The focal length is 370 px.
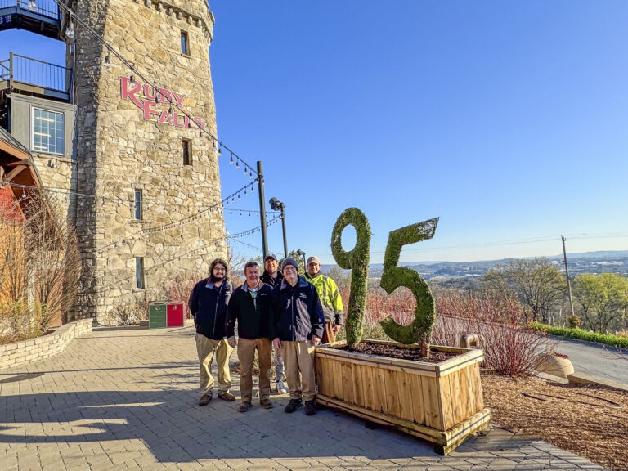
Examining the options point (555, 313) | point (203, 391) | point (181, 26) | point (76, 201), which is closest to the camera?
point (203, 391)

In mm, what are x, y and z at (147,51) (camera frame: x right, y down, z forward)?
(-7462, -8232, 16562)

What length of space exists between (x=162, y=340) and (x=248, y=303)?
693cm

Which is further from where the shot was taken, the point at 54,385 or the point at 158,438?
the point at 54,385

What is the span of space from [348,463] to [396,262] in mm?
2135

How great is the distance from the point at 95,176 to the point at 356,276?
14057 mm

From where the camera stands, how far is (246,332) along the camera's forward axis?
14.6ft

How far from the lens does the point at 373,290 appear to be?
39.8 feet

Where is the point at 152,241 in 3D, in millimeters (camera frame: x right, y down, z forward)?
(-7030, 267, 16078)

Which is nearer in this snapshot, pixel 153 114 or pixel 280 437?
pixel 280 437

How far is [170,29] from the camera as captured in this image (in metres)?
17.5

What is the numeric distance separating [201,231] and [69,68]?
9082 millimetres

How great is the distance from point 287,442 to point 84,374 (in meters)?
4.96

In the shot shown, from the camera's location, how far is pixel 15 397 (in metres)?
5.35

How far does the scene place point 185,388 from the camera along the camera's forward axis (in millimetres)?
5512

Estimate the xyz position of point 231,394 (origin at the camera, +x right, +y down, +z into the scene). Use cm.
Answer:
(-111, 214, 497)

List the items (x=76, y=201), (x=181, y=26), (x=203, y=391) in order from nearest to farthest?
(x=203, y=391)
(x=76, y=201)
(x=181, y=26)

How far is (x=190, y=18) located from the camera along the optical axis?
1827 centimetres

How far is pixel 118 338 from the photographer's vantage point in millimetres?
10852

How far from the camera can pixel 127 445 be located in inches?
141

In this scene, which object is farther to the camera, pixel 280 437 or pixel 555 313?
pixel 555 313

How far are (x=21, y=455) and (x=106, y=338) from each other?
8050mm

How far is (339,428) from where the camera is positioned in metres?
3.79
